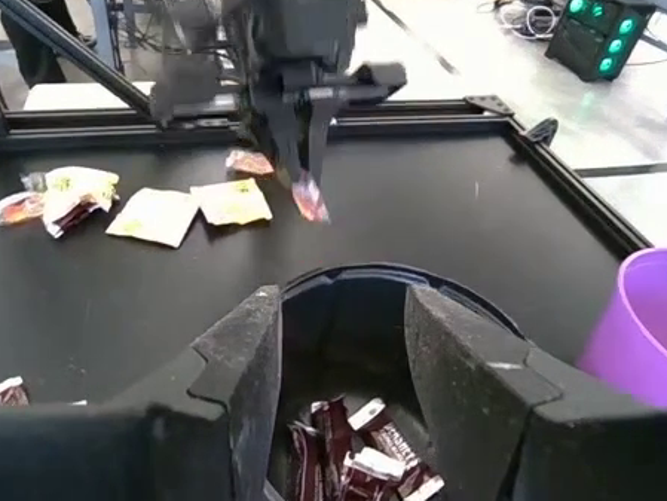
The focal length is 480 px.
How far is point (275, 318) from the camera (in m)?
0.09
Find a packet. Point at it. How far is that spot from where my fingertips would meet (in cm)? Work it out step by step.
Where the fingertips would meet: pixel (343, 313), depth ≈ 10.9 cm
Packet: pixel (155, 219), depth ≈ 52.3 cm
Ahead = object depth - fingertip depth = 52.3 - 10.9 = 41.4 cm
Right of the fingertips ≈ -16.3 cm
Down from the fingertips ≈ -3.1 cm
Straight-line distance = √(ahead² + right² + down²) = √(41.4² + (-16.3)² + (-3.1)²) = 44.6 cm
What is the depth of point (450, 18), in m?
3.83
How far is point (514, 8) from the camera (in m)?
3.85
